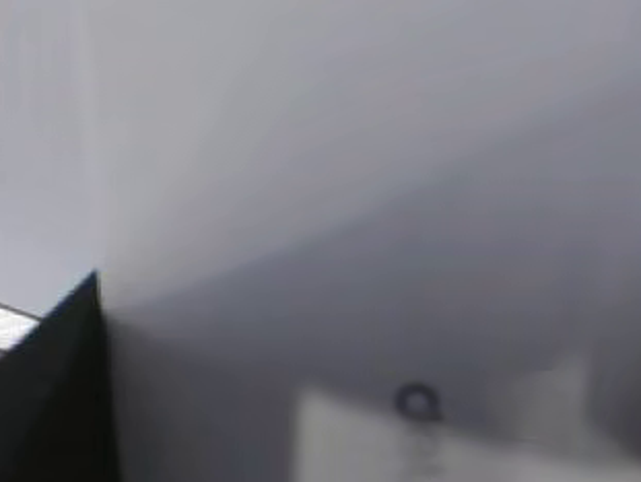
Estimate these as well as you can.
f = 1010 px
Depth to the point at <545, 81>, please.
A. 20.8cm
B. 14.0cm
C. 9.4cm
C
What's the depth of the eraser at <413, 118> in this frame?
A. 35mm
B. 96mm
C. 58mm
B
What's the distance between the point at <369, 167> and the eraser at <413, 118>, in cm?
0.6cm
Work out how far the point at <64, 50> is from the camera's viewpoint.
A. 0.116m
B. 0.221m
B
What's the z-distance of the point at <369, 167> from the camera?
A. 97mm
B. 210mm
A
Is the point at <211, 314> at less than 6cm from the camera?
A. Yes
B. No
B
